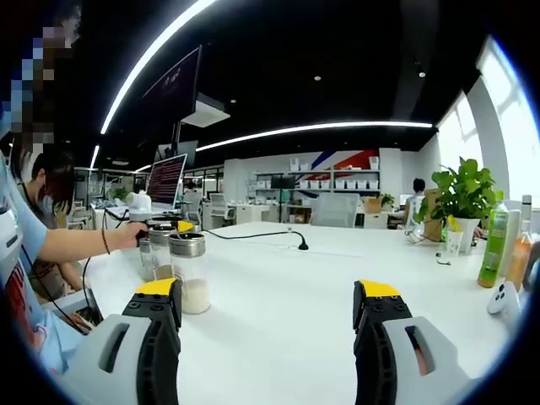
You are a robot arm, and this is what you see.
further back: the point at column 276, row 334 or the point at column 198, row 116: The point at column 198, row 116.
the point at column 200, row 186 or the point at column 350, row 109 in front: The point at column 350, row 109.
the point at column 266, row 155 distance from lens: 5.91 metres.
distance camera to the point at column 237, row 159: 5.77 metres.
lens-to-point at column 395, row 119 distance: 2.86 metres.
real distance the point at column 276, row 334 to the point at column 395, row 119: 4.36 metres.
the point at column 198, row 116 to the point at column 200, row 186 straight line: 3.02 metres.
